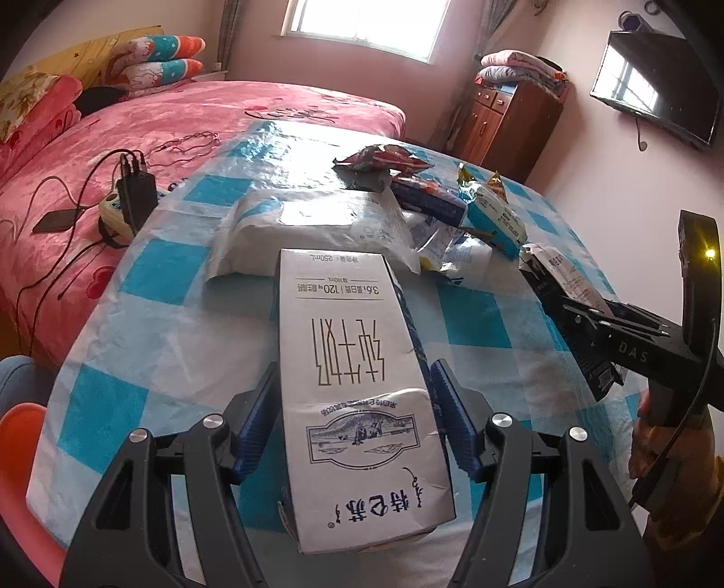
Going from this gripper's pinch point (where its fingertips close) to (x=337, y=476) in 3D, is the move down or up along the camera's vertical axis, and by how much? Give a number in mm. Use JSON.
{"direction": "down", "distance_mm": 22}

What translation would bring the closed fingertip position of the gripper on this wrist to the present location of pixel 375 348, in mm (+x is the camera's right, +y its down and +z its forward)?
(7, -14, -25)

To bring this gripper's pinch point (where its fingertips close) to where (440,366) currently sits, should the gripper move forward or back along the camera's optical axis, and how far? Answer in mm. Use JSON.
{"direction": "back", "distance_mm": 22}

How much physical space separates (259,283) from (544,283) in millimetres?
206

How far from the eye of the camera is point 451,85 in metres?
1.816

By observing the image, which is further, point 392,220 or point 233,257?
point 392,220

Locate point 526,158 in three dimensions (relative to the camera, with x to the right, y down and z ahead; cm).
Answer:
(96.8, -79.2, 124.2)

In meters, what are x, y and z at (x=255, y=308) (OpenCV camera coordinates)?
(-0.060, 0.008, 0.156)

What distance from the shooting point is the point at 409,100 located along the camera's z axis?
2007 millimetres

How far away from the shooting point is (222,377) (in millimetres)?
124

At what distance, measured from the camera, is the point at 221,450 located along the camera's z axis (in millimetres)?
64

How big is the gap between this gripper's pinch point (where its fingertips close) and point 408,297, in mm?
77

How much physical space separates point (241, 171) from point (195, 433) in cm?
27.3

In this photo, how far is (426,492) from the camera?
0.074 m

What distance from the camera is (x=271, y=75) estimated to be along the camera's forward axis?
75.82 inches

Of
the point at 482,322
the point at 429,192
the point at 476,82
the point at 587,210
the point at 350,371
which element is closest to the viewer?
the point at 350,371

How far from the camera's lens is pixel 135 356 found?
0.114 m

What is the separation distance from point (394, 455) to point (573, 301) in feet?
0.554

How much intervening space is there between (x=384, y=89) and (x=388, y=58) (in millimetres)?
319

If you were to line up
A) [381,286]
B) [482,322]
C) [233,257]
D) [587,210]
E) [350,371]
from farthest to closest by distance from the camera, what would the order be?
[587,210], [482,322], [233,257], [381,286], [350,371]

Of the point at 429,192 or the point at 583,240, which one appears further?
the point at 583,240

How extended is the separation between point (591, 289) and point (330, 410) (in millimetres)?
236

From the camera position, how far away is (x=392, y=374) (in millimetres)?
100

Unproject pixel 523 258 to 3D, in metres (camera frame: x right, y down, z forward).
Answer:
(0.131, -0.030, 0.190)

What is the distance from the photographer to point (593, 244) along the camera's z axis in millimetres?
757

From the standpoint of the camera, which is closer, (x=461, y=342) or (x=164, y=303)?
(x=164, y=303)

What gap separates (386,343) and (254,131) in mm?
398
